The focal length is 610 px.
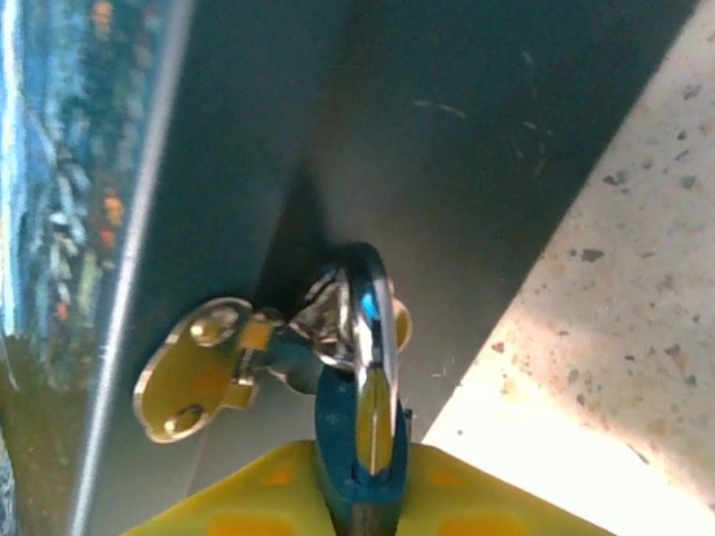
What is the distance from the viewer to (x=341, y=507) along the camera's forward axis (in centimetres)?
7.0

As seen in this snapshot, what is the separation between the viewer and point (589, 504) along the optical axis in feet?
0.340

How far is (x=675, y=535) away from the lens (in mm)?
93

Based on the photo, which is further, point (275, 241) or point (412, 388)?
point (412, 388)

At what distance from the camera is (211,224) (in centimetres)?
6.0

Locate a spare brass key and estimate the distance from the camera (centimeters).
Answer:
(190, 378), 7.3 centimeters

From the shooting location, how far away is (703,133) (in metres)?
0.085

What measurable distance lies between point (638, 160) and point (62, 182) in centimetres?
8.1

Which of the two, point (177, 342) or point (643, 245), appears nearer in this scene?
point (177, 342)

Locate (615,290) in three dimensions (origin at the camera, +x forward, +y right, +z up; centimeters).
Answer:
(9.7, 4.2, -0.4)

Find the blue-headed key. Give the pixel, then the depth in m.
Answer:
(359, 421), 0.070 m

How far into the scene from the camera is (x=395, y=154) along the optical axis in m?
0.068

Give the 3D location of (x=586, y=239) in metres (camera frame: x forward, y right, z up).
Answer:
(0.100, 0.038, 0.005)

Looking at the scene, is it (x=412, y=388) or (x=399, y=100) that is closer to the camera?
(x=399, y=100)

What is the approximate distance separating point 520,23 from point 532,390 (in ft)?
0.225

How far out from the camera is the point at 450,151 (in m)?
0.073

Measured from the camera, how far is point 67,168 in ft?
0.220

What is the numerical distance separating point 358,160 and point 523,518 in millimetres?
45
